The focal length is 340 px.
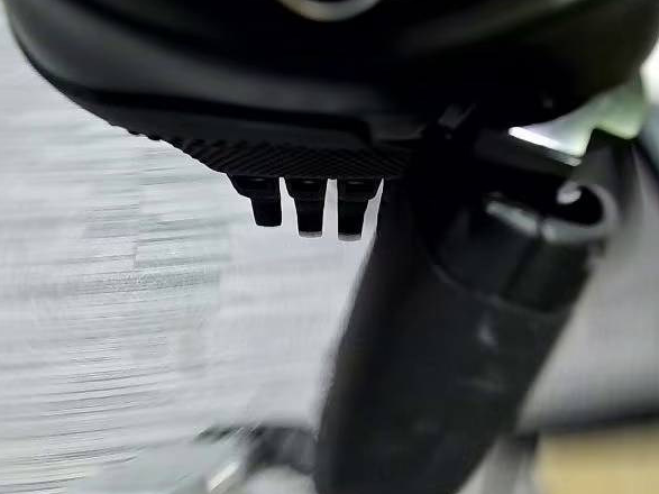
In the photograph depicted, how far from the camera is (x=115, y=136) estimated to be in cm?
84.9

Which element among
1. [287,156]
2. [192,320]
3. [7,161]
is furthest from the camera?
[7,161]

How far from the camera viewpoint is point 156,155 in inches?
32.66

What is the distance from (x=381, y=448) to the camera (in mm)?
78

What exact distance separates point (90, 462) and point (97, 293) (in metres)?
0.28

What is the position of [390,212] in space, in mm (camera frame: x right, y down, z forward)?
(12, -7, 67)

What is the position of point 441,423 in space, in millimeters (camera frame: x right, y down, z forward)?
(23, 36, 68)

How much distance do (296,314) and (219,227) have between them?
0.853ft

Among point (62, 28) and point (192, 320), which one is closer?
point (62, 28)

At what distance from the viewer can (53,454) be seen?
1.664ft

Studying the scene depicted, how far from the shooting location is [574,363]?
0.64 metres

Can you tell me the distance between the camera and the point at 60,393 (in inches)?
21.56

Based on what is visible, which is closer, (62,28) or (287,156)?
(62,28)

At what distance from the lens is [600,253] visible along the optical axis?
0.175ft

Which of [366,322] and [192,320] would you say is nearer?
[366,322]

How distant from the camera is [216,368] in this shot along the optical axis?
58.3cm

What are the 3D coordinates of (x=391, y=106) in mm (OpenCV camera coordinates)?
(9, -20, 50)

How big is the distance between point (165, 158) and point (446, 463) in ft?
2.95

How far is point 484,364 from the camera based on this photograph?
0.06 meters

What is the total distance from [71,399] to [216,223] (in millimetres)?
392

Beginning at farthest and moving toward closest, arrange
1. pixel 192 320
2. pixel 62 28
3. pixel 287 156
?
pixel 192 320 > pixel 287 156 > pixel 62 28

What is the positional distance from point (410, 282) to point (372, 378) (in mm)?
26
